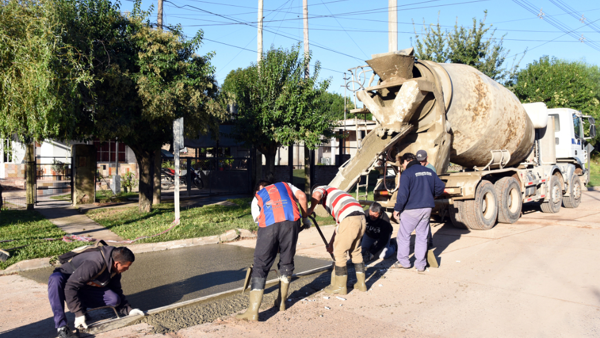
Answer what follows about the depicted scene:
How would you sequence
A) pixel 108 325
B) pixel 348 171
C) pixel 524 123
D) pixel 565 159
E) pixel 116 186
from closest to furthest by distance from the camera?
pixel 108 325 → pixel 348 171 → pixel 524 123 → pixel 565 159 → pixel 116 186

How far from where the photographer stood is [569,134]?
44.3ft

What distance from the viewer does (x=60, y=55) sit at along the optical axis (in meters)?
8.32

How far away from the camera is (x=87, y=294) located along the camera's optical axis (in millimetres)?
4293

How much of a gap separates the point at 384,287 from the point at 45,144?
20.5 metres

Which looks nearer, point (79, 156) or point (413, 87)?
point (413, 87)

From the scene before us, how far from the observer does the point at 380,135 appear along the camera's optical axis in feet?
28.2

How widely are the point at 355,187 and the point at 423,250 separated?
321 cm

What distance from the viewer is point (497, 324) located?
441 cm

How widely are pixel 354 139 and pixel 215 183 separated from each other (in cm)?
1741

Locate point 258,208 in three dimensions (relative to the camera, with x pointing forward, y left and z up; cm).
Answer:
(484, 46, -44)

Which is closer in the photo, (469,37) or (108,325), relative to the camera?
(108,325)

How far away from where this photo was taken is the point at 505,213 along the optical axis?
34.6 feet

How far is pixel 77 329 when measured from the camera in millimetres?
4062

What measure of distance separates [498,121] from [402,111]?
304 centimetres

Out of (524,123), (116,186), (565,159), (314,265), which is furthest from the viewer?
(116,186)

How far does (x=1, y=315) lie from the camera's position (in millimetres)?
4750

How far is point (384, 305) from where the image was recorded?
5047mm

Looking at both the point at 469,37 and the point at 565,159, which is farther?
the point at 469,37

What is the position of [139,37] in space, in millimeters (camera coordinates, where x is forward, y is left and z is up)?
(11398, 4206, 3440)

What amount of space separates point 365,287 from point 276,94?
34.0 ft

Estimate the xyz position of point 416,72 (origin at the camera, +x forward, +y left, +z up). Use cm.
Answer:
(884, -237, 196)

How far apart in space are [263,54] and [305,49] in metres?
4.26
